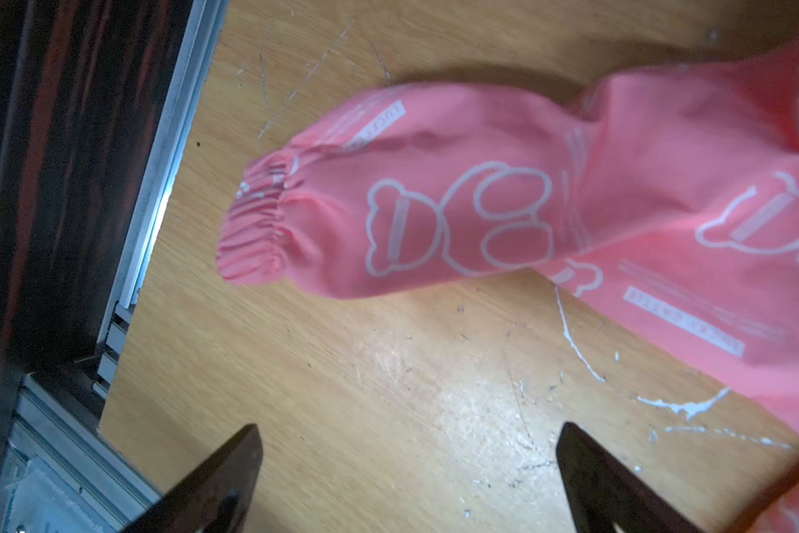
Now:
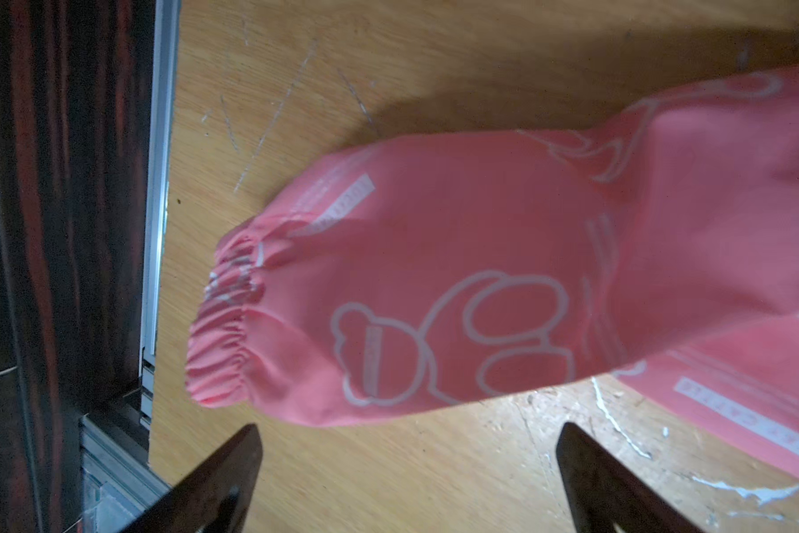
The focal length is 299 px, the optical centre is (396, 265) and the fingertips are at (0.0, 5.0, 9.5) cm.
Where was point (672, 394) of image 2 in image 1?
[622, 303]
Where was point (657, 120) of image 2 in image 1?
[612, 80]
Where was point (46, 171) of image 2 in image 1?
[64, 102]
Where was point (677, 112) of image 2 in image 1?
[625, 76]
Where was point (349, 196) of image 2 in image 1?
[382, 118]
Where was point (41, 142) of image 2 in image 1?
[68, 73]
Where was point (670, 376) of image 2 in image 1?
[620, 286]
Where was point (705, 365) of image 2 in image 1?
[644, 275]
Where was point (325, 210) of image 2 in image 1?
[359, 131]
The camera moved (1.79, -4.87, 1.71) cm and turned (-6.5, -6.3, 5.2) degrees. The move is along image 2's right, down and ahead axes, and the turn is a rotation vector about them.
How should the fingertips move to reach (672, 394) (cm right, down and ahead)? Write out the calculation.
Match in image 1: (622, 303)
Lens distortion: small
With the camera's turn undone = (622, 303) rotated by (6.5, 6.3, -5.2) degrees = (679, 247)
Parallax in y = 247 - 394 = -147 px
Pixels from centre = 247 - 265 = -18 px
Depth = (focal length · move down - pixels from centre · move ahead) / parallax = (299 · (-4.87) - (-18) · 1.71) / (-147) = (-1456.13 - (-30.78)) / (-147) = -1425.35 / (-147) = 9.7 cm
Right of the camera ≈ 9.0 cm
Down from the camera ≈ 3.9 cm
From the fingertips = (right, down, depth) - fingertips = (9.0, 3.9, 9.7) - (0.0, 5.0, 9.5) = (9.0, -1.1, 0.2) cm
Would closing now pinch that exact spot? no
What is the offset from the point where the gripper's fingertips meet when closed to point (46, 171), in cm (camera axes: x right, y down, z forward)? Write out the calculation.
Match in image 1: (64, 102)
Lens distortion: small, but non-square pixels can throw off triangulation
Depth ≈ 19.1 cm
Right of the camera ≈ -22.4 cm
Down from the camera ≈ -5.6 cm
From the fingertips = (right, down, depth) - fingertips = (-22.4, -5.6, 19.1) - (0.0, 5.0, 9.5) = (-22.4, -10.6, 9.6) cm
Would closing now pinch that exact spot? no
